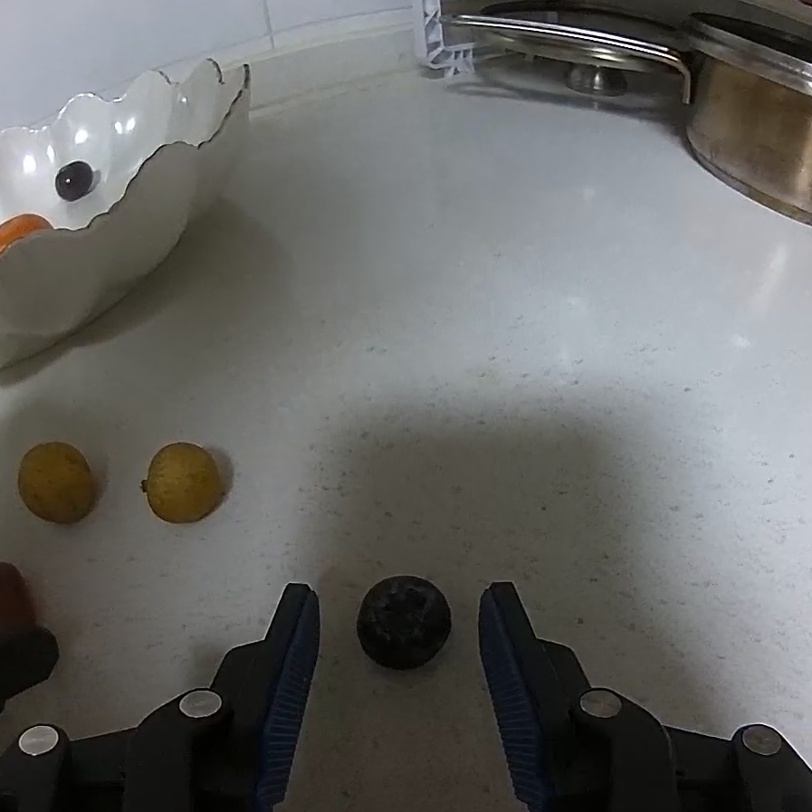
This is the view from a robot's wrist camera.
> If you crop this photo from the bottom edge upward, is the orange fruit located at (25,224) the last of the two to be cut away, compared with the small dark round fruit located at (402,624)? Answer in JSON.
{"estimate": "yes"}
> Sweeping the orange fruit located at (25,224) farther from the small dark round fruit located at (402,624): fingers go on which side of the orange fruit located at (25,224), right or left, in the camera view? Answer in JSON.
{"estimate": "right"}
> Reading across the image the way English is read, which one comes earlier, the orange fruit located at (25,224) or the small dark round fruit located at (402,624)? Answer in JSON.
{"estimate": "the orange fruit"}
